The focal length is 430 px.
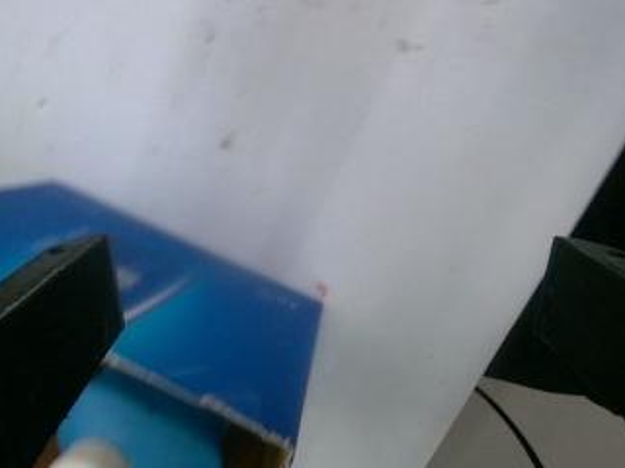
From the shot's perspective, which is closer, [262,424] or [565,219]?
[262,424]

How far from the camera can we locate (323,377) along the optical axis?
0.359m

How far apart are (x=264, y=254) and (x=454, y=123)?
16.9 cm

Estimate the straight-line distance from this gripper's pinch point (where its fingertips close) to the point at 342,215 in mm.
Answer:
212

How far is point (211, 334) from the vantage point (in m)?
0.231

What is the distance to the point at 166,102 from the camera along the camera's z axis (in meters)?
0.315

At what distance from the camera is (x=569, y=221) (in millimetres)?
312

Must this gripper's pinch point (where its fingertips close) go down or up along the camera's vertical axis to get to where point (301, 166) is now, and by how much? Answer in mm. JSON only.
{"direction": "up", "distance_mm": 58}

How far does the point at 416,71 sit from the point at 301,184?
11.2 centimetres

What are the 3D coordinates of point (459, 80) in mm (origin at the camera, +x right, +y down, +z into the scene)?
(100, -105, 295)

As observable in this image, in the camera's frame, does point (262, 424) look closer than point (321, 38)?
Yes

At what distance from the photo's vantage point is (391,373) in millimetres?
352

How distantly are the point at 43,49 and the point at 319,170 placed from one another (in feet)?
0.768

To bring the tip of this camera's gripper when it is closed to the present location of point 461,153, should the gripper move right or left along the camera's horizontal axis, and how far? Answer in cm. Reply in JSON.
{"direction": "right", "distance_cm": 10.3}

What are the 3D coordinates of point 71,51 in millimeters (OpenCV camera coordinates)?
(-186, -141, 313)

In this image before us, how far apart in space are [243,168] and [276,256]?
73 mm

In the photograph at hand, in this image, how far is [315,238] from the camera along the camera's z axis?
0.330m

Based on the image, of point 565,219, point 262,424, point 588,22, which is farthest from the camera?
point 565,219

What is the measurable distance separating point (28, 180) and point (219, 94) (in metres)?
0.182

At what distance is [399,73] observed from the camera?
0.974 ft

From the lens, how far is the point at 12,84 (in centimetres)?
32.3

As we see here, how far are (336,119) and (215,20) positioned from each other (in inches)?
4.42

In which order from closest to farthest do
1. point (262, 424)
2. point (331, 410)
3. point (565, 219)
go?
point (262, 424) < point (565, 219) < point (331, 410)

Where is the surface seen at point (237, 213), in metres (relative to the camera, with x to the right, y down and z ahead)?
(-0.060, -0.016, 0.331)

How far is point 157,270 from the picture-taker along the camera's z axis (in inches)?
10.67

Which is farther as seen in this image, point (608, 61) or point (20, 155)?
point (20, 155)

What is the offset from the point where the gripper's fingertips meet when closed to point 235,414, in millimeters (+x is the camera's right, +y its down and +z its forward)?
(-36, 71, 68)
